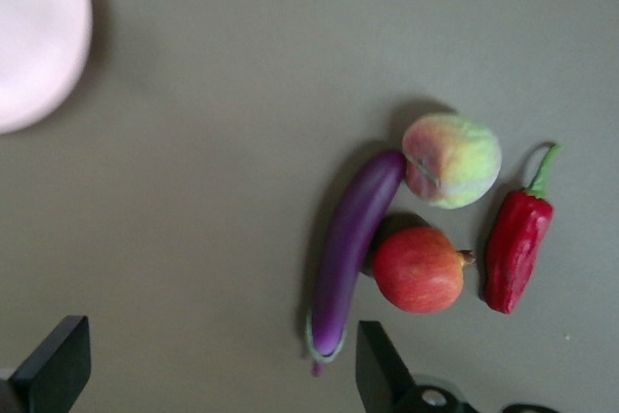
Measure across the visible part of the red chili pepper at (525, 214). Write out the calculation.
Physical size ≈ 15.6 cm
Endpoints: (492, 307), (549, 149)
Size in the image = √((549 − 492)² + (307 − 149)²) = 168 px
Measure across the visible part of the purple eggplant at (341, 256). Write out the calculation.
Physical size ≈ 3.7 cm
Endpoints: (322, 249), (362, 264)
Size in the image = √((362 − 322)² + (264 − 249)²) = 43 px
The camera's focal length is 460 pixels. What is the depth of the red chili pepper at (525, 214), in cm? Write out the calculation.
Distance = focal length × physical size / size in the image = 460 × 15.6 / 168 = 42.7 cm
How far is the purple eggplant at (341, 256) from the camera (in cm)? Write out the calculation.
Distance = focal length × physical size / size in the image = 460 × 3.7 / 43 = 39.6 cm
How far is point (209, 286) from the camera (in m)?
0.45
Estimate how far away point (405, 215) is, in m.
0.43
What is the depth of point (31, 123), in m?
0.36
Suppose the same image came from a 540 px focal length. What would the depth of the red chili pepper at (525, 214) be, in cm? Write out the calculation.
Distance = focal length × physical size / size in the image = 540 × 15.6 / 168 = 50.1 cm
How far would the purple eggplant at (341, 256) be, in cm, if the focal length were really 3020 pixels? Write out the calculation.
Distance = focal length × physical size / size in the image = 3020 × 3.7 / 43 = 259.9 cm
